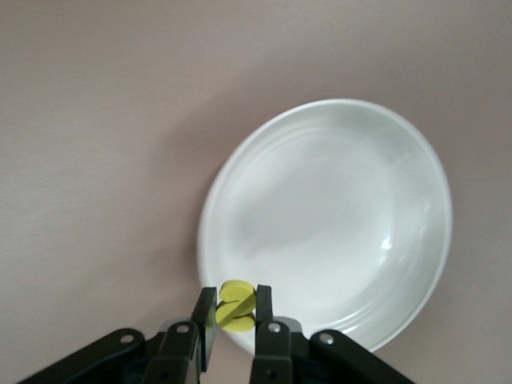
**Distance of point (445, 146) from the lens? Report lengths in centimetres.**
Depth: 26.3 cm.

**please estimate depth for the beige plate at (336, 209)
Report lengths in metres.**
About 0.240 m.

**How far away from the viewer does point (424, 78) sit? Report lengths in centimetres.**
Maybe 25.0 cm.

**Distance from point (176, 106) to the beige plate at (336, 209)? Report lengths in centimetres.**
That's roughly 13.9 cm.

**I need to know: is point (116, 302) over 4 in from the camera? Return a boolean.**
true

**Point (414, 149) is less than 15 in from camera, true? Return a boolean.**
true

